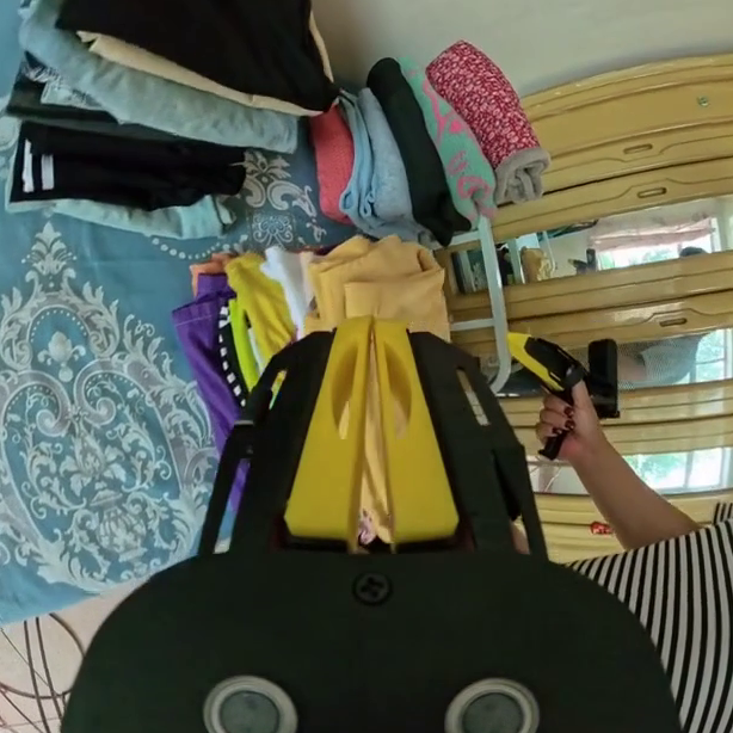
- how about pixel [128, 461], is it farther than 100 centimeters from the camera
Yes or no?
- No.
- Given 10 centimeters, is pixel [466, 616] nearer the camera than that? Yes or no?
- Yes.
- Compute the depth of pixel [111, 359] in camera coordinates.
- 45.0 centimeters from the camera.
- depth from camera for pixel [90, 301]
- Approximately 42.0 centimeters.
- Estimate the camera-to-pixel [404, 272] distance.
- It's about 50.0 centimeters away.
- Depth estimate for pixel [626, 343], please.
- Pixel [626, 343] sits about 105.7 centimeters away.
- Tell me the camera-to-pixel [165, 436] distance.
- Close to 51.5 centimeters.
